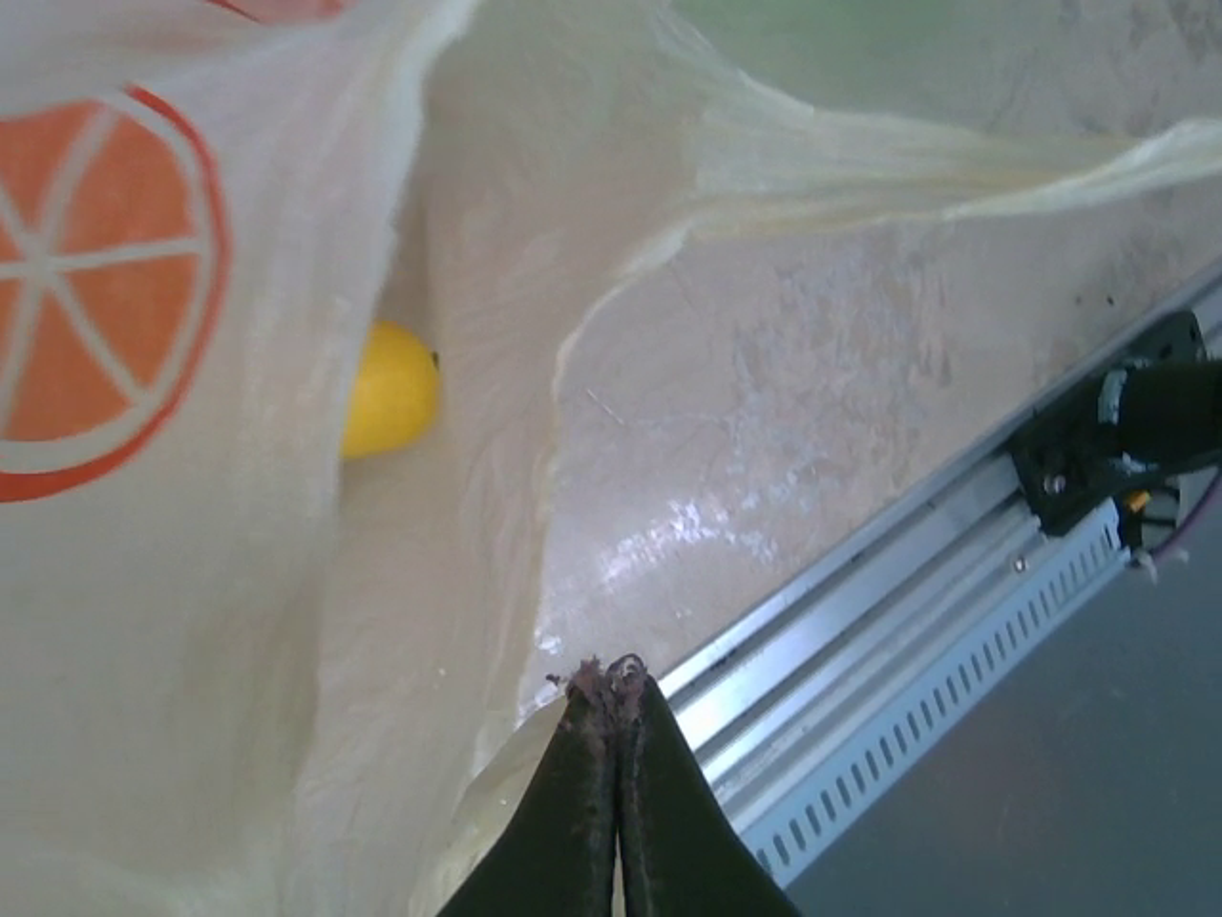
need width of the yellow fruit
(Unit: millimetres) Approximately 29 millimeters
The yellow fruit length? (Unit: millimetres) Approximately 41 millimeters
Between the yellow fruit near (x=392, y=388) and the bag near (x=231, y=633), how far is it? (Unit: millimetres) Approximately 102 millimeters
